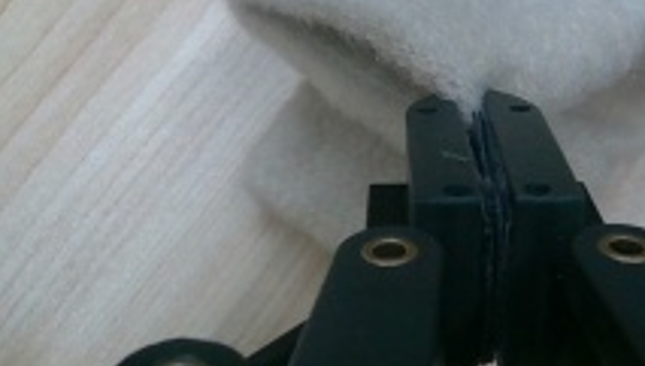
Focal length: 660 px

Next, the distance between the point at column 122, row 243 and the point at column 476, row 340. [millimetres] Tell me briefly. Roughly 102 mm.
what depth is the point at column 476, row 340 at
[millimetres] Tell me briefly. It's 83 mm away.
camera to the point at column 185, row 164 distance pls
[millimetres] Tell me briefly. Roughly 167 mm.
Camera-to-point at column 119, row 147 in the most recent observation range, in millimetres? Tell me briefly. 170 mm.
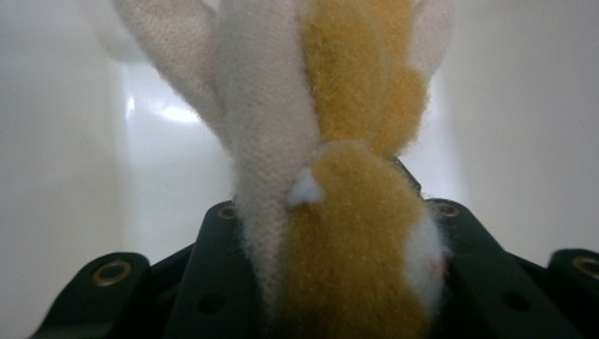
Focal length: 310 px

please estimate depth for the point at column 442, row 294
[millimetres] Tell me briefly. The depth is 61 mm.
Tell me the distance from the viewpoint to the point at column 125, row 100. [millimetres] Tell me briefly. Depth: 165 mm.
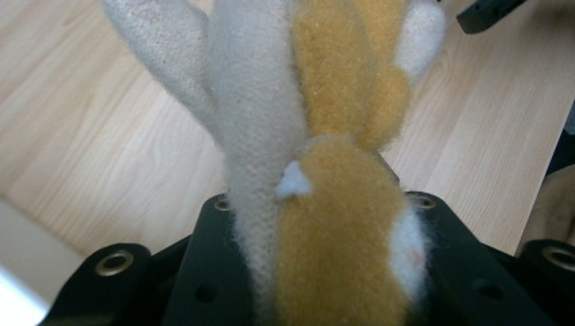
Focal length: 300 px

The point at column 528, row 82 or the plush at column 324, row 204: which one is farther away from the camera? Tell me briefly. It's the point at column 528, row 82.
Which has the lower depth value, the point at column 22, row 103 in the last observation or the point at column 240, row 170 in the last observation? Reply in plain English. The point at column 240, row 170 in the last observation, by the look of it.
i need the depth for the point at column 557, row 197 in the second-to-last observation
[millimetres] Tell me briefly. 189 mm from the camera.
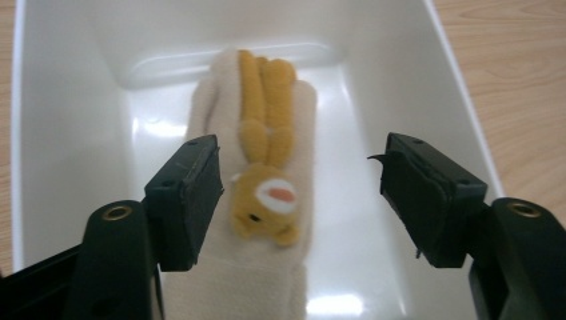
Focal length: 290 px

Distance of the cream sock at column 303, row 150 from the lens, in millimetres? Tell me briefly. About 210 mm.
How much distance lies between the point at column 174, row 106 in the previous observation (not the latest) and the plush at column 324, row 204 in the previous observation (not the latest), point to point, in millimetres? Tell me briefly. roughly 214 mm
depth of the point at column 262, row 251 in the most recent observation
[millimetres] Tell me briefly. Its depth is about 185 mm.
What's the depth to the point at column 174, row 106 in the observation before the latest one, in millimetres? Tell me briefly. Close to 244 mm.
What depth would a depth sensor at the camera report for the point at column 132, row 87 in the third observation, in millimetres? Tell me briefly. About 247 mm.
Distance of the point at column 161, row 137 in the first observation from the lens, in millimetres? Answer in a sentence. The point at column 161, row 137 in the first observation sits about 170 mm away.
